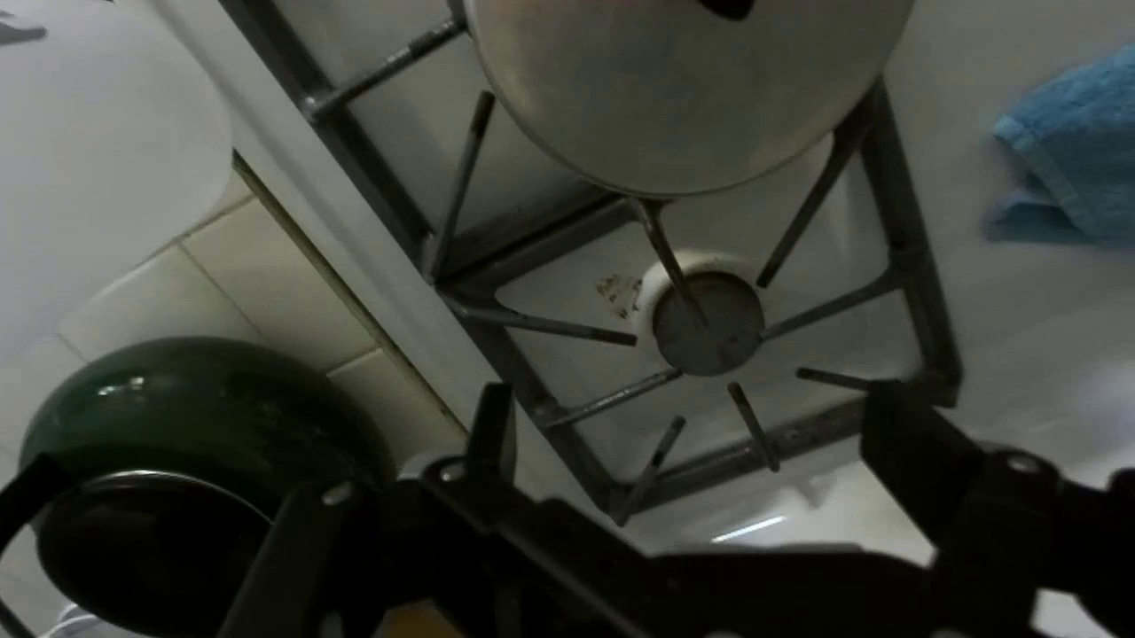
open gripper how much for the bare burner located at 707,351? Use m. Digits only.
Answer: 0.065
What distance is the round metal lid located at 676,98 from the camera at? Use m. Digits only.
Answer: 0.229
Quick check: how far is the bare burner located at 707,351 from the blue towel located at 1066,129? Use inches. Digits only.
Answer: 8.3
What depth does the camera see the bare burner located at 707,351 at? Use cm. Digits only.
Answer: 39.7
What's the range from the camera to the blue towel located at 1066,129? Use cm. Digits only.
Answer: 31.9
